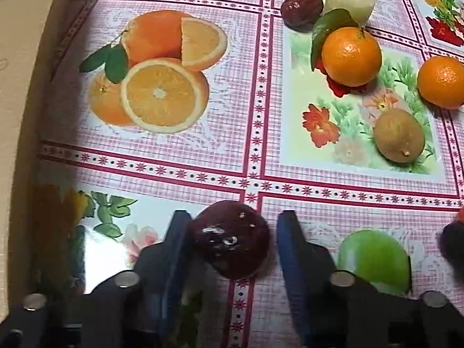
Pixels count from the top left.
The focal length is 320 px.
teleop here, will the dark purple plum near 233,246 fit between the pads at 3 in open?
yep

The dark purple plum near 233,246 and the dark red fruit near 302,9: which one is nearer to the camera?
the dark purple plum

